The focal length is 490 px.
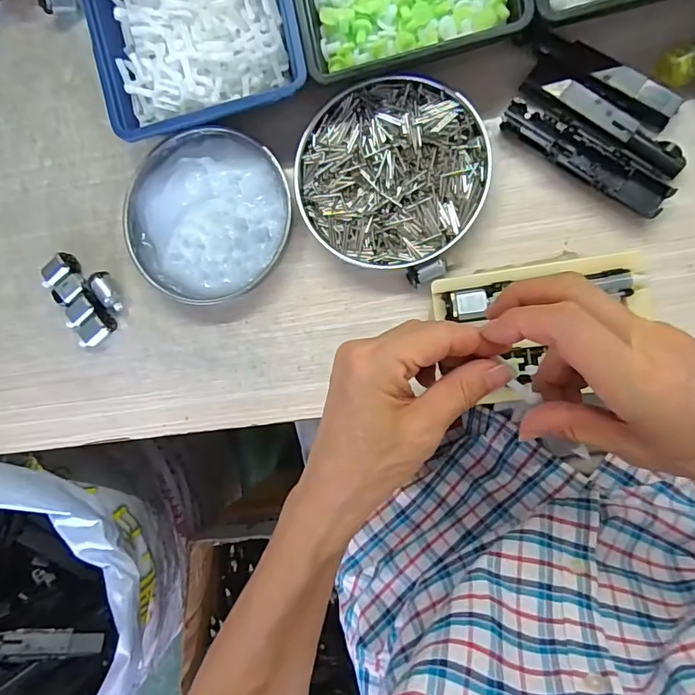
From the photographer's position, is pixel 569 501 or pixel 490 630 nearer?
pixel 490 630

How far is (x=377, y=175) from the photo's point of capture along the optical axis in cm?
34.8

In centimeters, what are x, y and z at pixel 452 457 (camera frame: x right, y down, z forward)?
(10.2, 10.6, 46.9)

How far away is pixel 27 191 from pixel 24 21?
0.150 metres

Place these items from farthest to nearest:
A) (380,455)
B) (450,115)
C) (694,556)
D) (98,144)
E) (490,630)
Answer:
1. (98,144)
2. (694,556)
3. (450,115)
4. (490,630)
5. (380,455)

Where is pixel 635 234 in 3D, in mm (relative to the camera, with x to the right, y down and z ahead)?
(199, -79, 337)

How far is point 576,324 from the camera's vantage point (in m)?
0.214

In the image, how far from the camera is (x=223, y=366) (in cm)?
38.6

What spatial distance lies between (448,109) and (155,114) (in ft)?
0.684

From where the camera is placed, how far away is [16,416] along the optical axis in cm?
41.8

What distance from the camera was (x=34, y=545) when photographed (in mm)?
472

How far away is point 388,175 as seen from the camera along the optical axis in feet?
1.139

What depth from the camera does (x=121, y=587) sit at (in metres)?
0.410

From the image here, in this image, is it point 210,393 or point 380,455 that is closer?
point 380,455

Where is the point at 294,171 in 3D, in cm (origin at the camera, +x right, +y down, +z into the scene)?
(-3.9, -12.9, 35.5)

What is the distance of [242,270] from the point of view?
369 mm

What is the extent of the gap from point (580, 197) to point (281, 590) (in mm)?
321

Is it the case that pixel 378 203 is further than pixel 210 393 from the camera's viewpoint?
No

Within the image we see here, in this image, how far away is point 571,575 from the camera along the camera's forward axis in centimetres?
34.0

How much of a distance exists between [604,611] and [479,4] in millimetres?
409

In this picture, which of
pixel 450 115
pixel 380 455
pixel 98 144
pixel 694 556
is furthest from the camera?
pixel 98 144

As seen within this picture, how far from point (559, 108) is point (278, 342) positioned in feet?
0.858

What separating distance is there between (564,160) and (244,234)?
0.232m
